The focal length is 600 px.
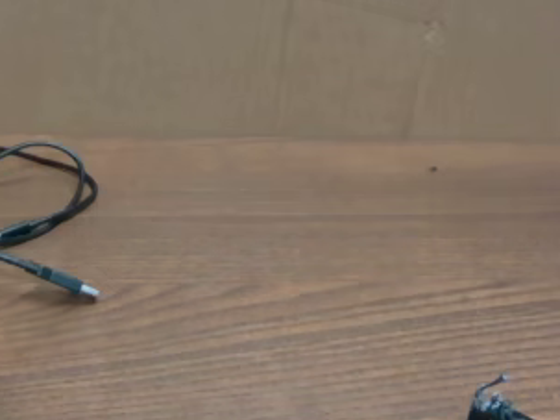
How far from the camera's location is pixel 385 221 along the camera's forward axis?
1.685ft

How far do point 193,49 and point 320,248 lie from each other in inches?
9.79

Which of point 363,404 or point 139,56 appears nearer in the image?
point 363,404

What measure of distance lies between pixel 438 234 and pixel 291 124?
8.21 inches

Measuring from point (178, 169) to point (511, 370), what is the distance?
0.32 metres

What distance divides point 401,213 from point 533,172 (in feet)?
0.61

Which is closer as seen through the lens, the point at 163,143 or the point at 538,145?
the point at 163,143

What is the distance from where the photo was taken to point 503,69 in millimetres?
669

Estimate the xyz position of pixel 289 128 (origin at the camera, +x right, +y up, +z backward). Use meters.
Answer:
(0.007, 0.086, -0.644)

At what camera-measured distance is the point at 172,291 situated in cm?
39.1

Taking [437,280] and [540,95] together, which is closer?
[437,280]

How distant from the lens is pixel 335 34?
0.61 metres

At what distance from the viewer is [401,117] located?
66.7cm

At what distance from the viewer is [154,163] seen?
0.56 m

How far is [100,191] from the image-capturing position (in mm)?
497

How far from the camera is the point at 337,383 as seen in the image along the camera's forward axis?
1.123ft

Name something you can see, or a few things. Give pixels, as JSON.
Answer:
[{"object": "coiled cable", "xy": [43, 272]}]

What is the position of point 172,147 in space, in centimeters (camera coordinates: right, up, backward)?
(-10.9, 6.3, -59.5)
